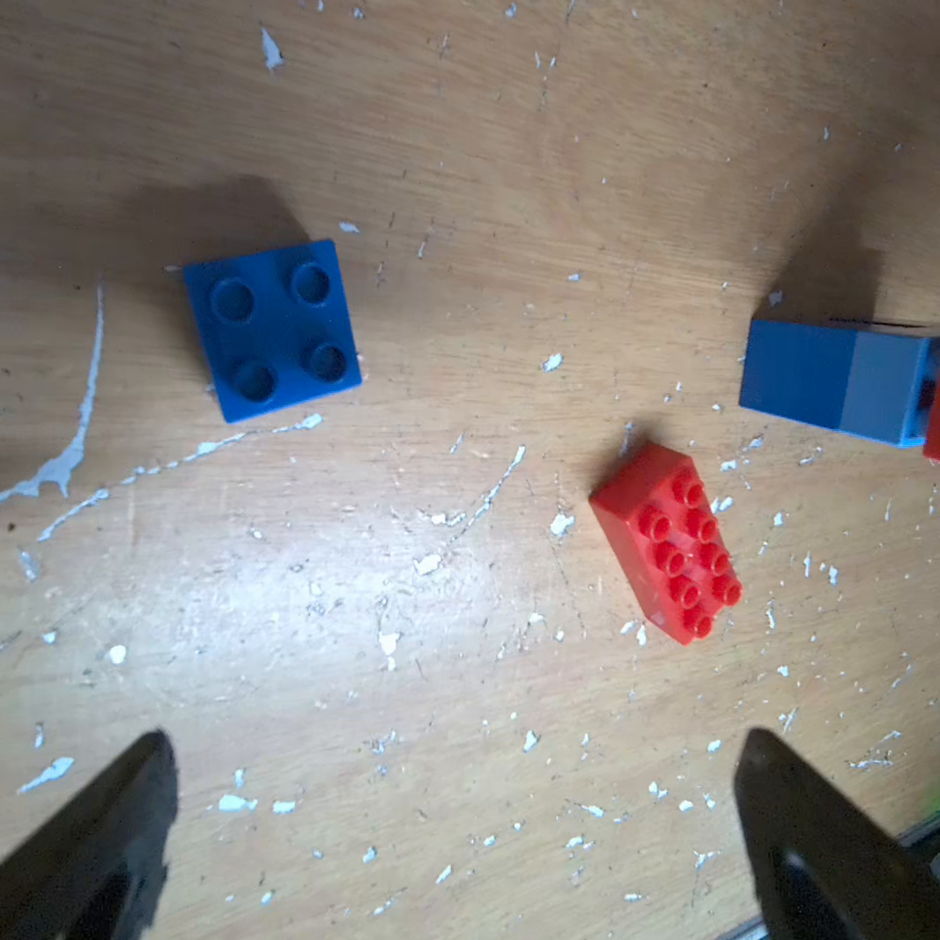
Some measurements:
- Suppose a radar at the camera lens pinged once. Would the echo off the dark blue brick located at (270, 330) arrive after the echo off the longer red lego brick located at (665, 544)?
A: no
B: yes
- A
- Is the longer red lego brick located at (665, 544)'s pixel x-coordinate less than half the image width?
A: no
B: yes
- A
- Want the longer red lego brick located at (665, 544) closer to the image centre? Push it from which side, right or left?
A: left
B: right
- B
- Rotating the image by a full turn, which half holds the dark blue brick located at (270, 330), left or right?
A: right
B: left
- B
